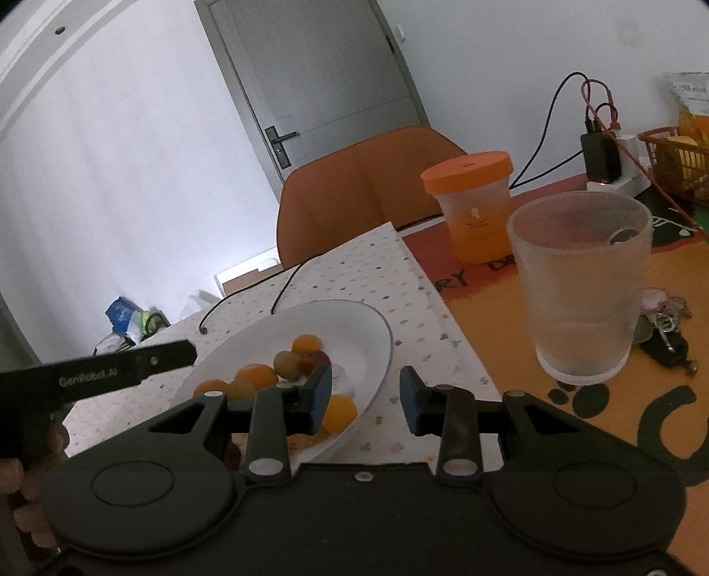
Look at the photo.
Q: What's the distance to the spot at <542, 363> from the camera position?
a. 19.5 cm b. 10.3 cm
A: a
Q: Along the camera's optical axis, how much farther is the spot at <345, 201> than the spot at <447, 173>?
a. 39.9 cm b. 88.2 cm c. 26.8 cm d. 59.3 cm
A: a
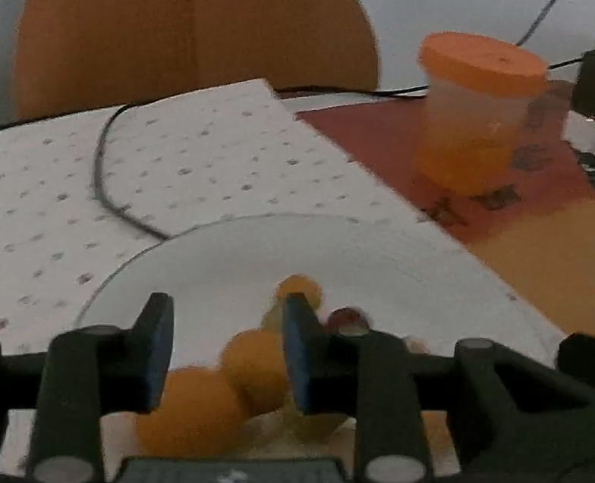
Q: What's the distance to the spot at <125, 4> from the camera position?
a. 18.0 cm b. 26.9 cm c. 60.1 cm d. 40.2 cm
A: c
Q: Along the camera's optical axis, how much farther is the spot at <333, 89> than the spot at <193, 357>?
a. 33.8 cm b. 7.7 cm c. 16.1 cm
A: a
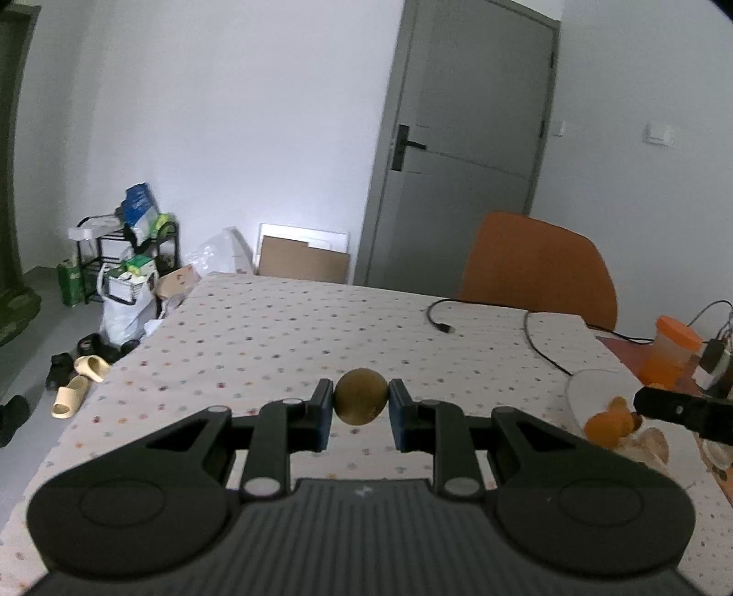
Q: What's the distance to the spot at <390, 164> from the camera position?
a. 30.1 cm b. 155.4 cm c. 52.1 cm d. 90.0 cm
A: b
